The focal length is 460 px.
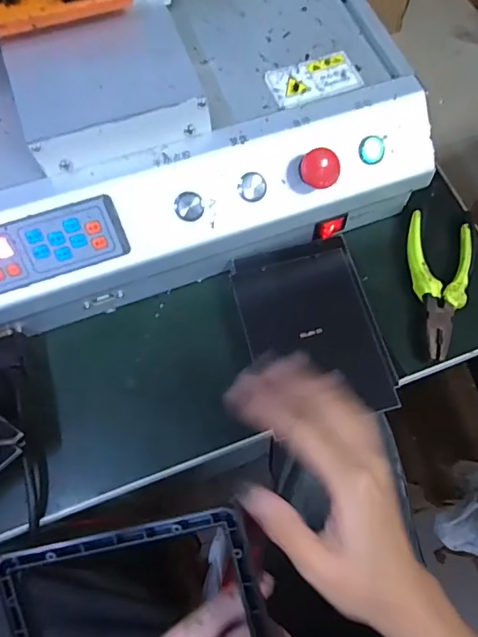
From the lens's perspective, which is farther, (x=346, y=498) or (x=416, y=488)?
(x=416, y=488)

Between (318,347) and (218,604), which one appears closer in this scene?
(218,604)

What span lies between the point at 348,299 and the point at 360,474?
0.188 m

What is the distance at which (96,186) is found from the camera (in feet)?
1.119

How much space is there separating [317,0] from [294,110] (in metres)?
0.124

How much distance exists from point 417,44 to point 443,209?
4.906 ft

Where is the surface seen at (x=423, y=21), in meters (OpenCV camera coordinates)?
(0.662, -1.040, 1.652)

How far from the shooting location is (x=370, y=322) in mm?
383

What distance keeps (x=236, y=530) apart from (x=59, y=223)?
0.242m

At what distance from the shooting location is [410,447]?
2.676ft

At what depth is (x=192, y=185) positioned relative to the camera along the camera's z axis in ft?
1.143

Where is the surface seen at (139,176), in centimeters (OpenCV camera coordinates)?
(-6.8, -9.8, 34.2)

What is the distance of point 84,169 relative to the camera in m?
0.341

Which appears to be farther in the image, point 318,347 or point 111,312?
point 111,312

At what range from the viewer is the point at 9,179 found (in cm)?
34.6

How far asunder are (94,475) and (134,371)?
0.293 feet

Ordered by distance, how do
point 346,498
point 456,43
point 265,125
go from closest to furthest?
point 346,498 < point 265,125 < point 456,43

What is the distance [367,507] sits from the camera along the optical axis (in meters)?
0.231

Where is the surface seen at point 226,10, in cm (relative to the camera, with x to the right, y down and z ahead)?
(-0.7, -25.4, 40.4)

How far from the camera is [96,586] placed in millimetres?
467

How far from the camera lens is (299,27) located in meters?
0.392

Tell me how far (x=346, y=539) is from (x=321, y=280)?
228mm

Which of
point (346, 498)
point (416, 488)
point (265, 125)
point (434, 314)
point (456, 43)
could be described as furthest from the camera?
point (456, 43)
